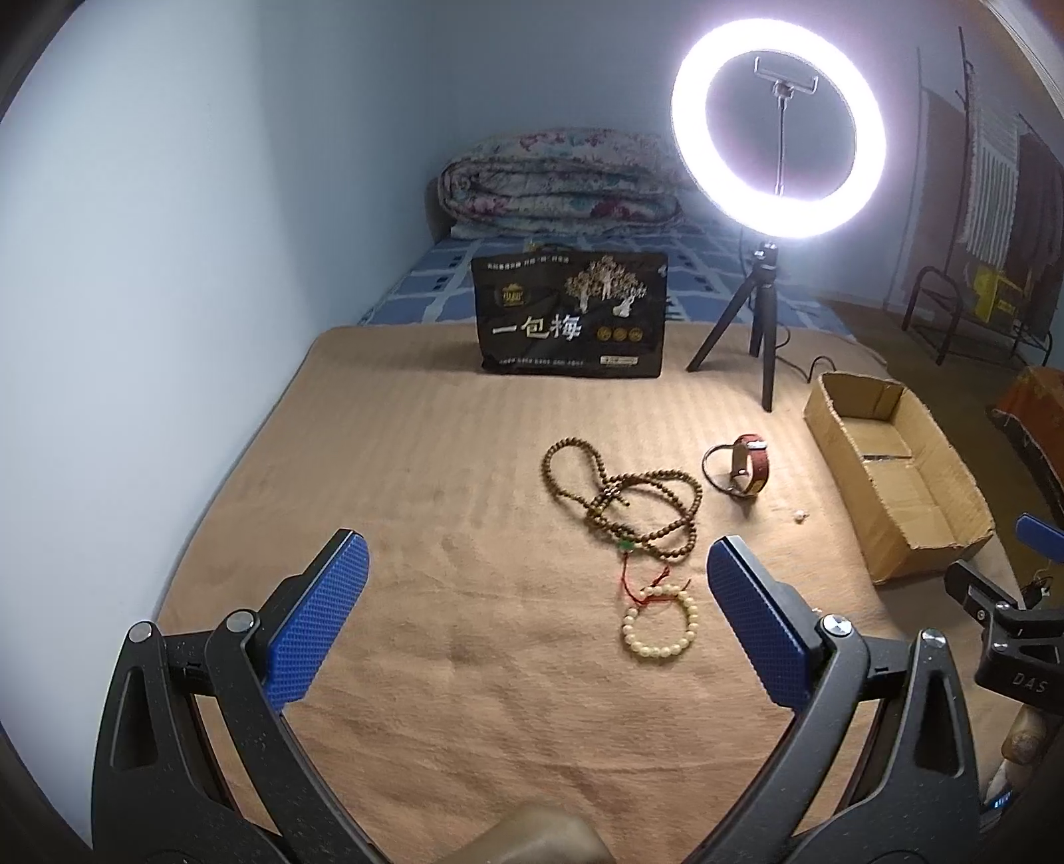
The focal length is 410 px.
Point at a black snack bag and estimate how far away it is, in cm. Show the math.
Position in the image: (552, 310)
Edge pixels: (476, 308), (664, 316)
Apparent size = sqrt((664 - 476)^2 + (316 - 308)^2) = 188 px
Actual size: about 23.1 cm
Distance = focal length * actual size / apparent size = 410 * 23.1 / 188 = 50.4 cm
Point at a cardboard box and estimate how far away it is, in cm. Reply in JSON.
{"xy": [866, 424], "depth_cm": 40.9}
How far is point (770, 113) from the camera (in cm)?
29.1
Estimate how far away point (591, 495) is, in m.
0.369
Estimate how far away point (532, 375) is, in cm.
52.1
